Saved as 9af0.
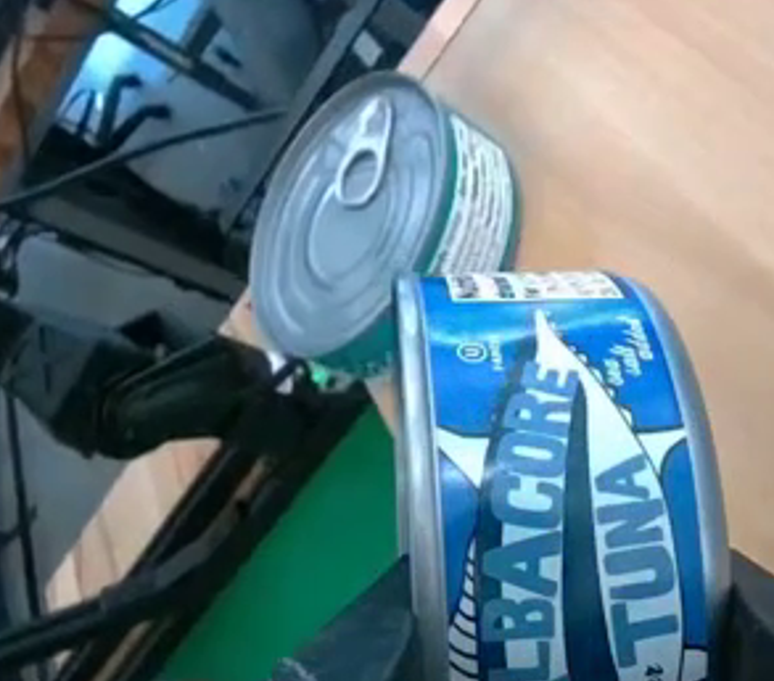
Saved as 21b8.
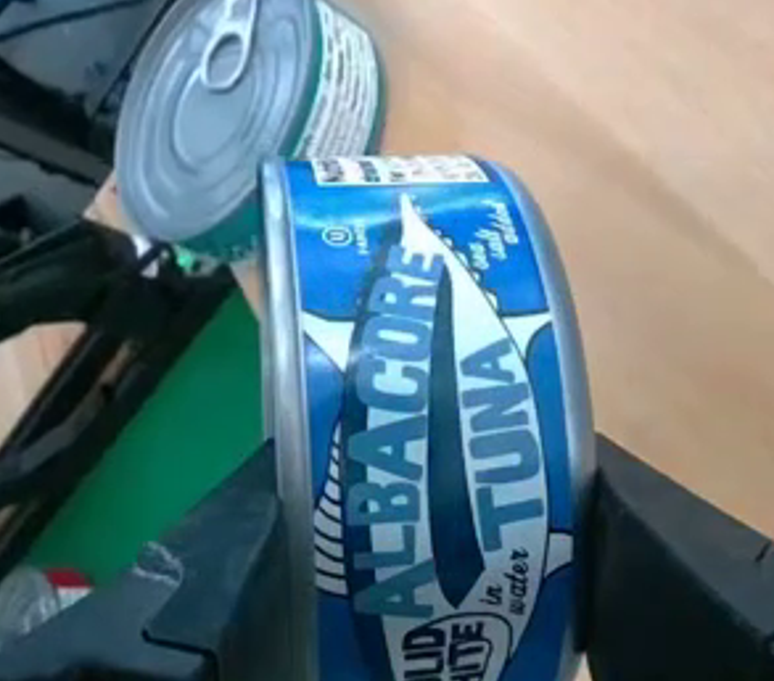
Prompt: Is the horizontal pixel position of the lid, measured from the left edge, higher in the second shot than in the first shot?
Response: no

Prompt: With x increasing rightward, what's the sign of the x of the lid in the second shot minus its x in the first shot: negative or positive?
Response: negative

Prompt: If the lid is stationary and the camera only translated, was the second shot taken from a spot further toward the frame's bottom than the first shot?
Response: yes

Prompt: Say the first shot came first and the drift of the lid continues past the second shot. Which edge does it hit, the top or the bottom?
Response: the top

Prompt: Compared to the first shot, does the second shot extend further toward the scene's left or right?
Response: right

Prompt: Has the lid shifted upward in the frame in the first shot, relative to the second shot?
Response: no

